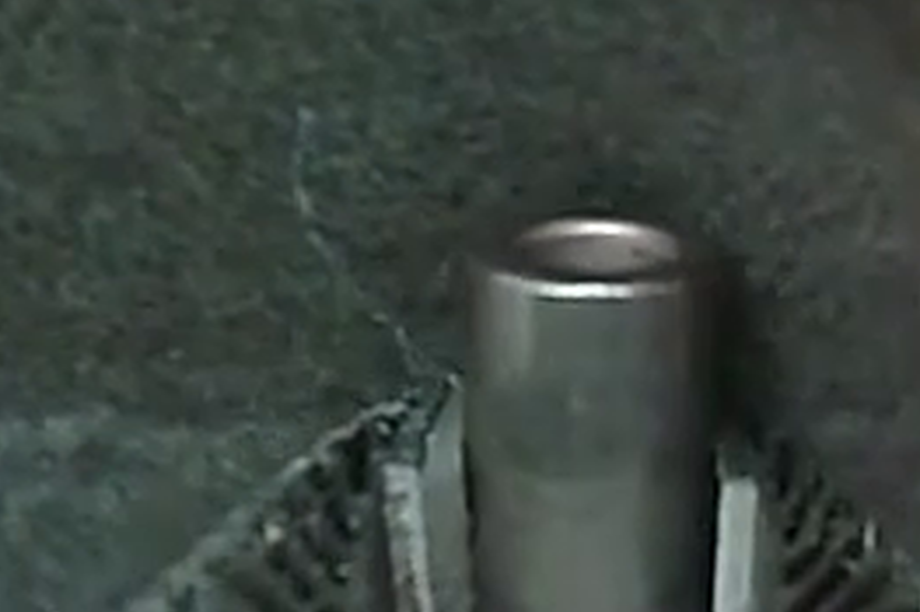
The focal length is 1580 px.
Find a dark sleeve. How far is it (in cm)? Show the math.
Location: (578, 473)
Edges: (470, 482), (715, 482)
Apparent size = 715 - 470 = 245 px
True size ≈ 1.9 cm
Distance = focal length · true size / apparent size = 1580 · 1.9 / 245 = 12.3 cm
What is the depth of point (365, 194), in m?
0.14
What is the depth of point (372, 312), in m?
0.14
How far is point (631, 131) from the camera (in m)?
0.13
